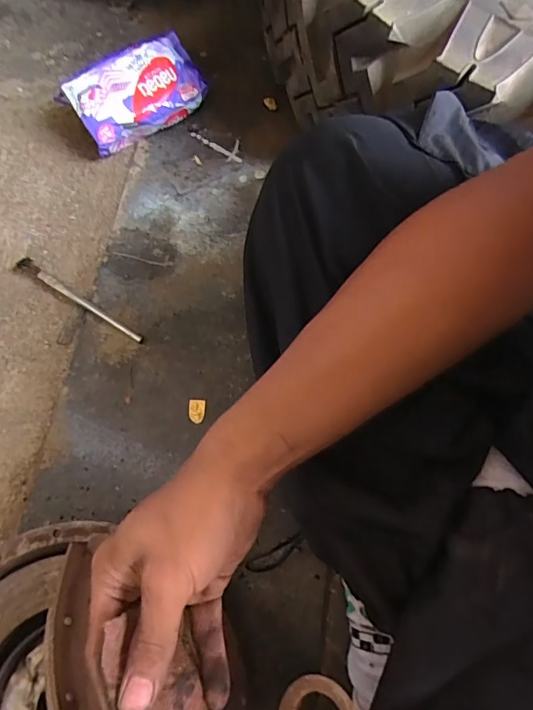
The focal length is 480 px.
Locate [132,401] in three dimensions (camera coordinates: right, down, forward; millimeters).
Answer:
(-136, 47, 489)

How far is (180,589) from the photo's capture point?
24.5 cm

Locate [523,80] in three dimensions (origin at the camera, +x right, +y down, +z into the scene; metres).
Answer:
(0.203, -0.217, 0.378)

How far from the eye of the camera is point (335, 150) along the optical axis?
0.319m

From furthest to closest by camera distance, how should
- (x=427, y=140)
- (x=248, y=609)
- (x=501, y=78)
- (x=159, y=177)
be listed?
(x=159, y=177) > (x=248, y=609) > (x=501, y=78) > (x=427, y=140)

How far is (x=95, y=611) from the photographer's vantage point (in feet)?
0.853

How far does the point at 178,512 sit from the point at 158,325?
292 millimetres

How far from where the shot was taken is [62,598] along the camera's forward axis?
1.145ft

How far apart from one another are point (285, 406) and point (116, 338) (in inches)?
11.61

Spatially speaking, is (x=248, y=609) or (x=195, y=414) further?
(x=195, y=414)

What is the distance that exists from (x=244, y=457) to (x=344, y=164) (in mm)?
199

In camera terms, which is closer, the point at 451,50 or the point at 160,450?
the point at 451,50

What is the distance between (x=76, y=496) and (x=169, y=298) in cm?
22.1

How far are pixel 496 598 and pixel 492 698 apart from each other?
5.6cm

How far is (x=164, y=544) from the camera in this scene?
0.248 meters

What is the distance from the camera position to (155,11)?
2.096ft

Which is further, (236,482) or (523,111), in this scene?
(523,111)

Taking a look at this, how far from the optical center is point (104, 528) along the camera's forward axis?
0.390m

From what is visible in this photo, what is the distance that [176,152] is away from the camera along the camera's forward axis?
58.7 centimetres

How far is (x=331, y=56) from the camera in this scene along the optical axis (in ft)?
1.450

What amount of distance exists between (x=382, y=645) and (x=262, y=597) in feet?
0.368

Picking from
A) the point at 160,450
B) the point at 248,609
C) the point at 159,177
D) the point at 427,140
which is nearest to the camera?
the point at 427,140

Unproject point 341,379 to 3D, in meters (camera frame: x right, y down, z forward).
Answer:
(0.042, 0.014, 0.268)
